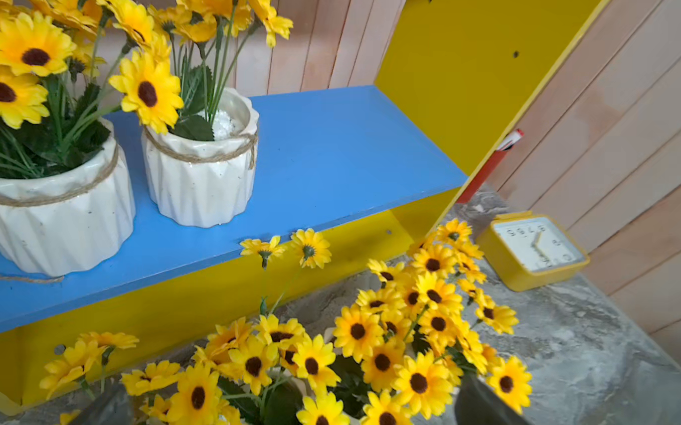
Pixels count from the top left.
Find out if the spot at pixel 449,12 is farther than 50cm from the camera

no

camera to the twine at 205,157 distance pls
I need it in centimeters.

22.2cm

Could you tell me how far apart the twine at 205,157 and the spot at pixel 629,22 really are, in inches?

26.5in

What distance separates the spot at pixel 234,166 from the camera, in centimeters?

24.0cm

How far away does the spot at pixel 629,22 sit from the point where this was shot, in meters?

0.570m

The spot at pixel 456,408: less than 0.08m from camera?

no

